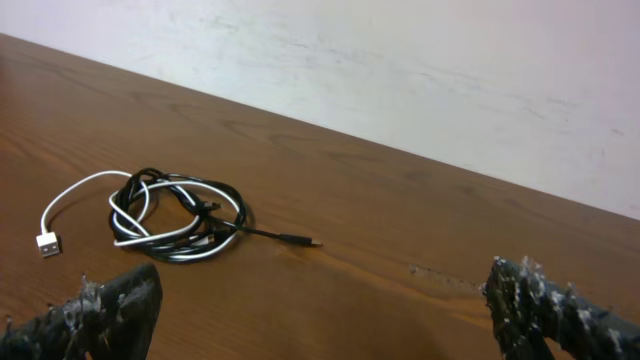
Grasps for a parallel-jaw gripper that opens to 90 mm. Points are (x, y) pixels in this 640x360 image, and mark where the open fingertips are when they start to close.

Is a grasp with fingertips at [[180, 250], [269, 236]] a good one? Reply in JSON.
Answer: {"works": false, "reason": "finger_hits_object"}

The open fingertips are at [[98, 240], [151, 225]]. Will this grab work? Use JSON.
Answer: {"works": true}

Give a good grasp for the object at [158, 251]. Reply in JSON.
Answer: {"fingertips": [[175, 219], [252, 210]]}

